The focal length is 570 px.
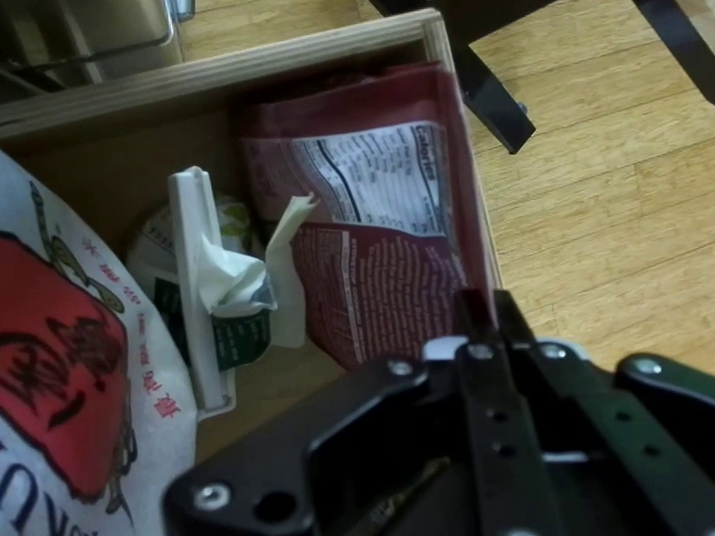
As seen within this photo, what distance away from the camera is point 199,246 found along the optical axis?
0.733 ft

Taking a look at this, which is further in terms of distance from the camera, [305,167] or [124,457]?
[305,167]

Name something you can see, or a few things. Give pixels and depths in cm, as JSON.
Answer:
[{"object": "basmati rice", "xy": [377, 286], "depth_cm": 20.2}, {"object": "red emblem", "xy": [36, 362], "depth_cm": 15.4}]

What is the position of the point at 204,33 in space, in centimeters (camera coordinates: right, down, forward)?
(-30.0, -46.2, 113.0)

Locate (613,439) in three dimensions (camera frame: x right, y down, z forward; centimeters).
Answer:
(4.1, 2.8, 9.0)

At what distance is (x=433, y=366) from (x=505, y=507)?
58 mm

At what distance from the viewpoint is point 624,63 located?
4.373 feet

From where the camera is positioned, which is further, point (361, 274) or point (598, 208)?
point (598, 208)

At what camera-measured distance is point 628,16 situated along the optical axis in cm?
131.5

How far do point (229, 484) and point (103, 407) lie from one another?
10.4 centimetres

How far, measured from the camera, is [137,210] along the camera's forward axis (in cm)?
32.1

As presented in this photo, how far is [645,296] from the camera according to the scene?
1.459 meters

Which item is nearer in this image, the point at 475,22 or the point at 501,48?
the point at 475,22

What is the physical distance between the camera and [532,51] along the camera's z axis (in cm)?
127.9

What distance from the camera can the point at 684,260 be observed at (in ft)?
4.814

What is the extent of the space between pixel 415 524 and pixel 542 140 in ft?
4.437

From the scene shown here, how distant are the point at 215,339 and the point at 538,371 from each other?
0.147 metres

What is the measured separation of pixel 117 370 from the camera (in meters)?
0.191
